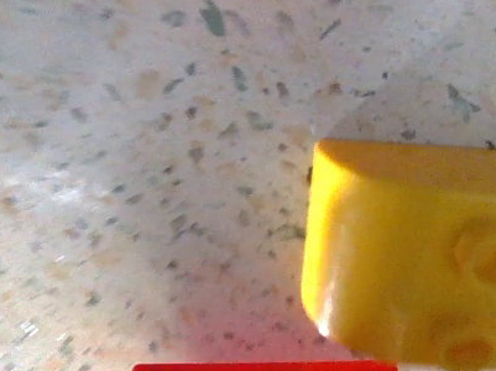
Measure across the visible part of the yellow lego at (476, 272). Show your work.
Real size ≈ 3.4 cm
Edges: (471, 370), (484, 150)
Size in the image = sqrt((484 - 471)^2 + (370 - 150)^2) = 220 px
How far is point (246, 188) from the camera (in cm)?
8.6
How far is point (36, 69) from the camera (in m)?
0.078
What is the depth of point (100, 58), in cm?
7.6
